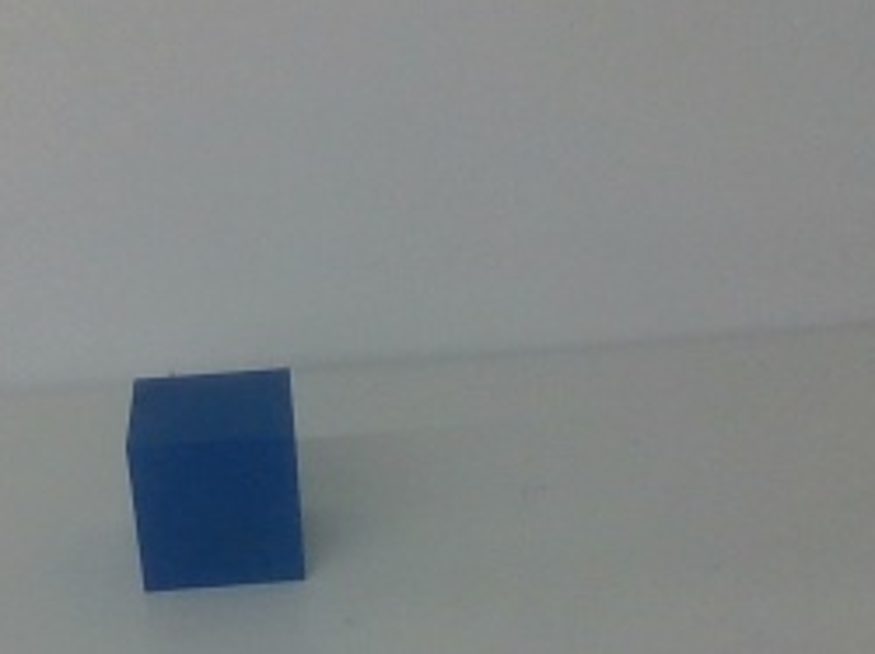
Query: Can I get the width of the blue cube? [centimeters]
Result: 4.9 centimetres
